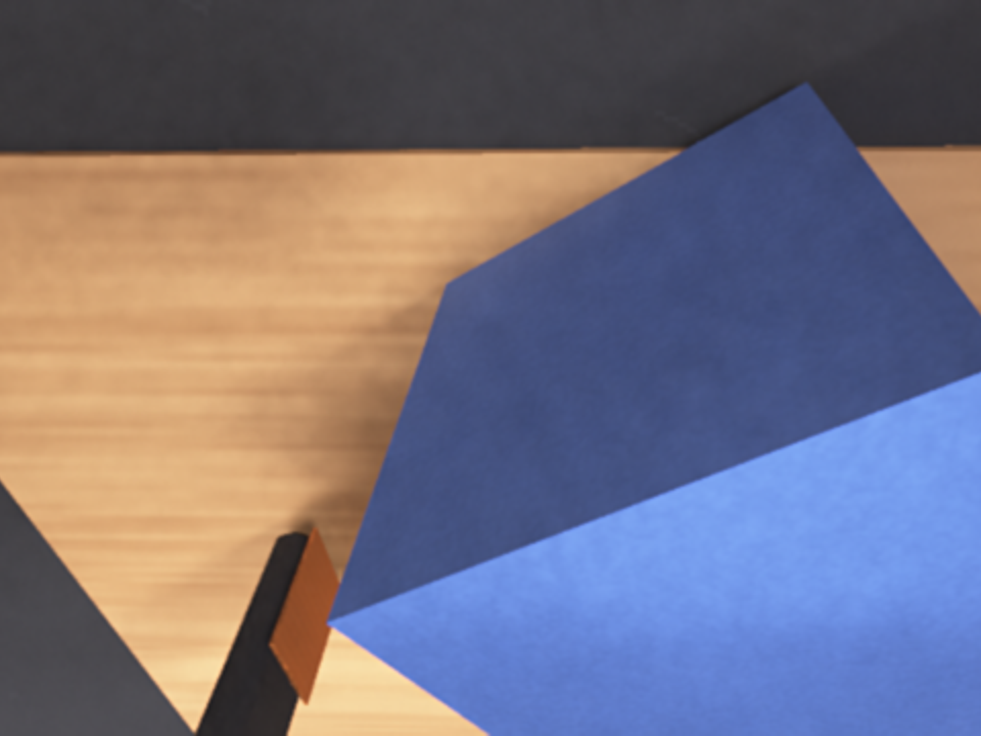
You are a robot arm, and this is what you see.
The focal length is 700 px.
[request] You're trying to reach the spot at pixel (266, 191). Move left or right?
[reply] Left.
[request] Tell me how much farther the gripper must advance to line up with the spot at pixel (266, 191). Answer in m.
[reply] 0.005m.
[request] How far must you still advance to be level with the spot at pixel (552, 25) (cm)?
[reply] 0.7cm.
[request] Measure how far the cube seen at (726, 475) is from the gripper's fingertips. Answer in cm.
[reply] 9.4cm.
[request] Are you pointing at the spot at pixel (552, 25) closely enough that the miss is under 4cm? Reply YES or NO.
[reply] NO.
